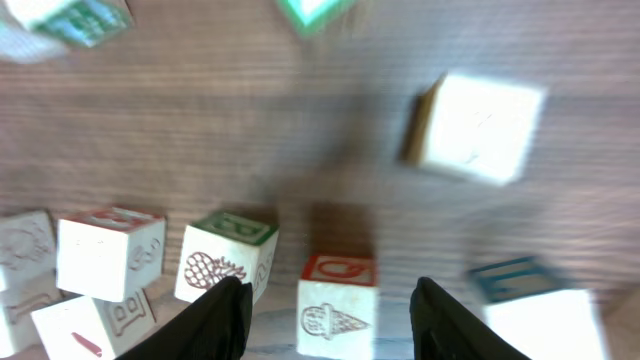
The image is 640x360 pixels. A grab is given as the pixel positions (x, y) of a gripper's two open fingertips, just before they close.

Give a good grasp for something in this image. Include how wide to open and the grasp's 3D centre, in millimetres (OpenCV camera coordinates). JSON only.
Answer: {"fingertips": [[390, 118], [526, 149]], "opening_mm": 54, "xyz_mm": [55, -19, 131]}

